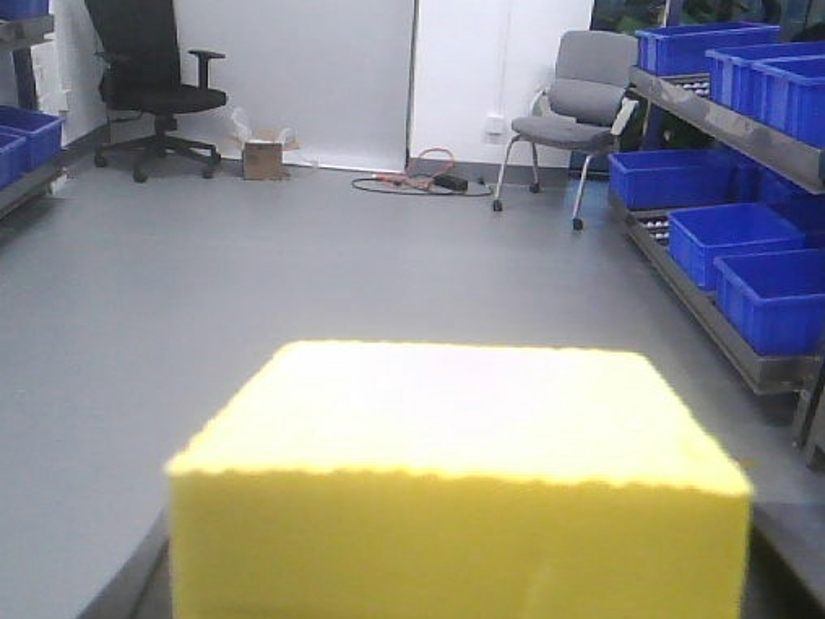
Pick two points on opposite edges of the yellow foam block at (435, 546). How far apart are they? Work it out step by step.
Actual span ≈ 5.3 cm
Edges: (171, 546), (747, 546)
Span in the image = 747 − 171 = 576 px
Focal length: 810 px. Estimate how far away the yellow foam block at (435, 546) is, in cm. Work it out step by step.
Depth = focal length × actual span ÷ span in the image = 810 × 5.3 ÷ 576 = 7.5 cm
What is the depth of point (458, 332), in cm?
258.5
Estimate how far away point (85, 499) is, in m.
1.69
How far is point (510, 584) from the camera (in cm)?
7.4
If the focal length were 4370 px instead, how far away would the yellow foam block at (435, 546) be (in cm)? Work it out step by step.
Depth = focal length × actual span ÷ span in the image = 4370 × 5.3 ÷ 576 = 40.2 cm
